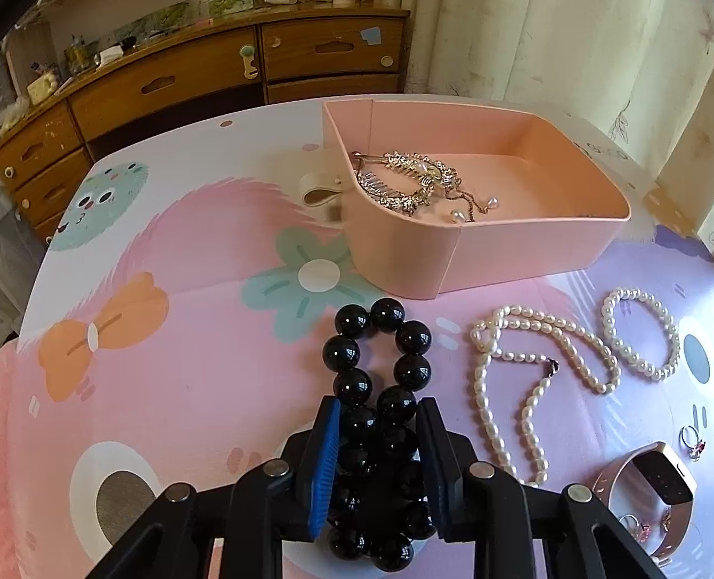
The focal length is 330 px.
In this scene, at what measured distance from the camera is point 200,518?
0.057 metres

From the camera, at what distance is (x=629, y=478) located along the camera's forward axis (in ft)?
0.319

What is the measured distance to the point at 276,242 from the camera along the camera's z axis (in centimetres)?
17.8

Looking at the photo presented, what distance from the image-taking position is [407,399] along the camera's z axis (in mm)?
113

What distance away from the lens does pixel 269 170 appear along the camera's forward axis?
0.723 feet

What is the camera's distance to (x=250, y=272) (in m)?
0.165

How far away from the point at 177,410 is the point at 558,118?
0.493m

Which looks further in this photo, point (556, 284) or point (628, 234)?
point (628, 234)

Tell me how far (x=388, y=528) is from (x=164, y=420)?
10.4cm

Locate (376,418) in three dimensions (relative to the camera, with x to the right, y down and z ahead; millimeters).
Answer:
(7, 46, 111)

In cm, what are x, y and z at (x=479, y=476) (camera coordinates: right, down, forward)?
(3.0, 4.5, 6.6)

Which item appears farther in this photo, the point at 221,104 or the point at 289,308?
the point at 221,104

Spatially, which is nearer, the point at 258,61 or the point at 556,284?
the point at 556,284

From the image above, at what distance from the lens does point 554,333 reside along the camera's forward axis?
144 millimetres

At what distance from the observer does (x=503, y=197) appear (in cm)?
20.6

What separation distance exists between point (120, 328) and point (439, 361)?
16.7 cm

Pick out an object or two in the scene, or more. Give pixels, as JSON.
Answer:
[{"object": "black bead bracelet", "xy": [375, 369]}]

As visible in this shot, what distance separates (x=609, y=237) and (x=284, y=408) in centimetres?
19.5
